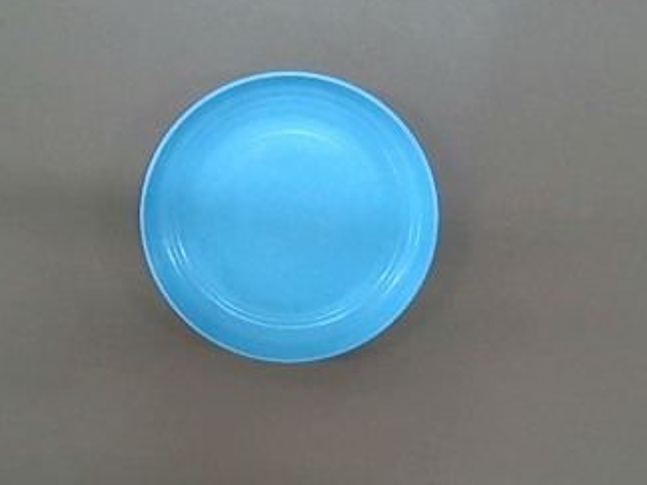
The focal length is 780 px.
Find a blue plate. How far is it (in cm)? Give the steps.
Pixel: (290, 204)
Edge pixels: (186, 113), (393, 320)
Apparent size = √((393 − 186)² + (320 − 113)²) = 293 px
True size ≈ 19.7 cm
Distance = focal length × true size ÷ apparent size = 780 × 19.7 ÷ 293 = 52.4 cm
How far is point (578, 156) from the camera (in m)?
0.537
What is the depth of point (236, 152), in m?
0.522
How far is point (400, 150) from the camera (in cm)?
51.5
